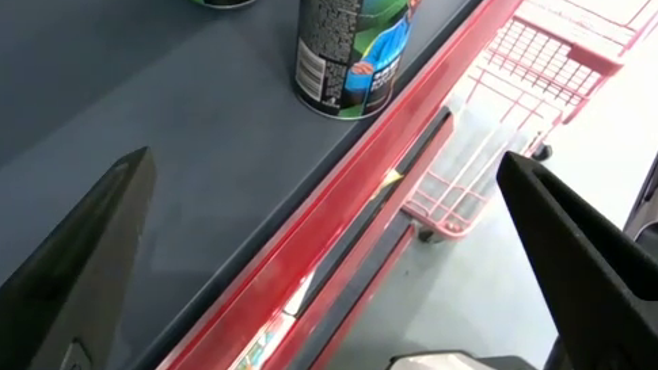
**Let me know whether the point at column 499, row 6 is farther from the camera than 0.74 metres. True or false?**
False

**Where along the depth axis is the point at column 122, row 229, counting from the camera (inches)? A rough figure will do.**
Around 4 inches.

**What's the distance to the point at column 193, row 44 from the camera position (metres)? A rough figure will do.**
Roughly 0.31 metres.

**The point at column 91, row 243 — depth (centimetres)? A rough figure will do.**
That's 9 centimetres.

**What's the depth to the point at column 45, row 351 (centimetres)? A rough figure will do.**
That's 7 centimetres.

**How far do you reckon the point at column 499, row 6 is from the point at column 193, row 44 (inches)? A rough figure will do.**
I'd say 10 inches.

